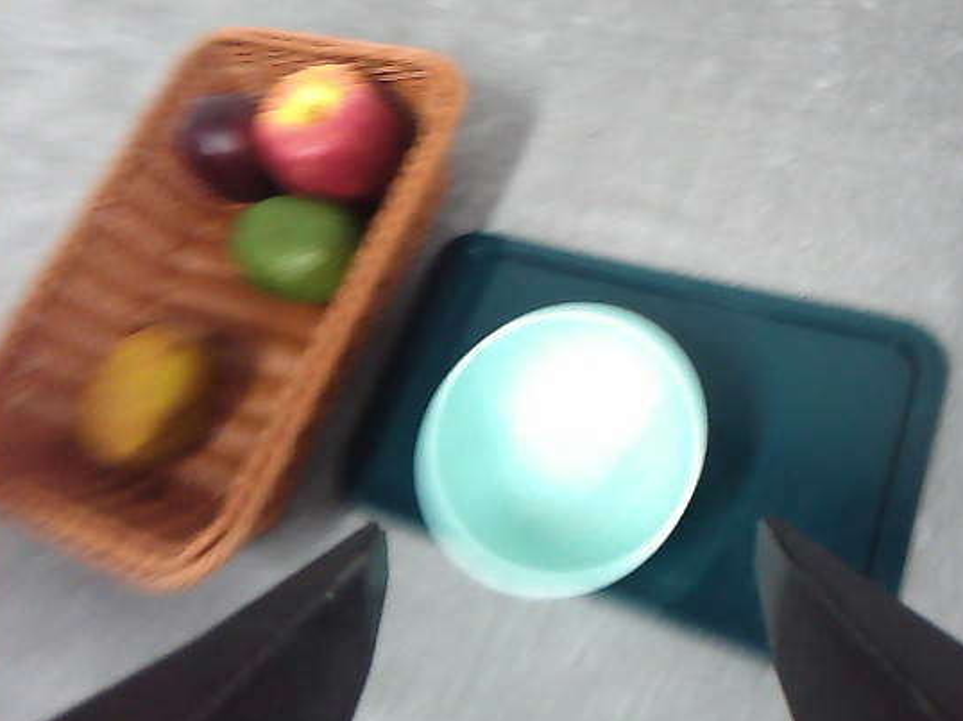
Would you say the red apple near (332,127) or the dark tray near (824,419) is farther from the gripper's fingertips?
the red apple
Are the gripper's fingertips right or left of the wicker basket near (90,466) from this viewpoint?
right
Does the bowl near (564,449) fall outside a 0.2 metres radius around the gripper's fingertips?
yes
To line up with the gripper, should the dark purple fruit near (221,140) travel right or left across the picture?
right
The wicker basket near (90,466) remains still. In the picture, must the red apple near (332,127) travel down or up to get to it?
down
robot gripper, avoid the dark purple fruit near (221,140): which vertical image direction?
down
